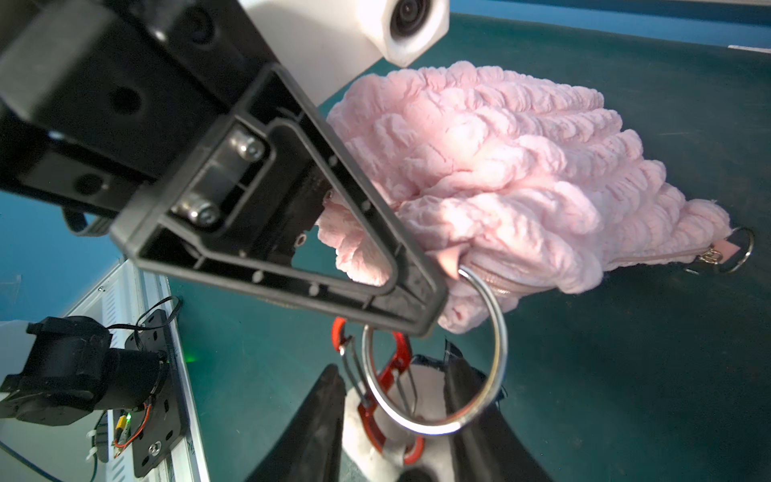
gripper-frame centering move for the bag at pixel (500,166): Right 4.6 centimetres, then up 6.1 centimetres
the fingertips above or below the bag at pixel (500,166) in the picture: Below
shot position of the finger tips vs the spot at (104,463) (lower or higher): Higher
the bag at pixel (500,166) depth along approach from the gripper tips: 4.5 centimetres
